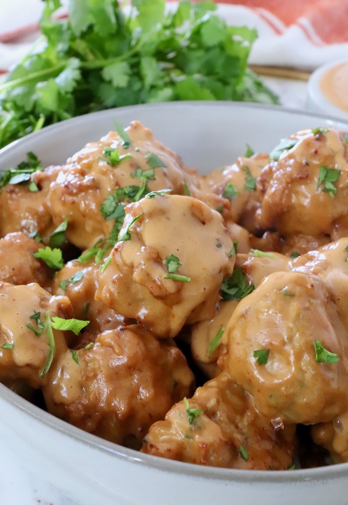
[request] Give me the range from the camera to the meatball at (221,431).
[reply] Around 26.3 cm.
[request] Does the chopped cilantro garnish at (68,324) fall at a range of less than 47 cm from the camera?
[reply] Yes.
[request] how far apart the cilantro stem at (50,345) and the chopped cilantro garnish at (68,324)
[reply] Around 0.9 cm.
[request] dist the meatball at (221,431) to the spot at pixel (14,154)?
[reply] Around 16.7 cm.
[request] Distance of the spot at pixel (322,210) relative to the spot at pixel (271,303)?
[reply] Around 6.6 cm.
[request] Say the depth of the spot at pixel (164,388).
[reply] Around 28.4 cm.
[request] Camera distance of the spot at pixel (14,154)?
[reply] Around 36.9 cm.
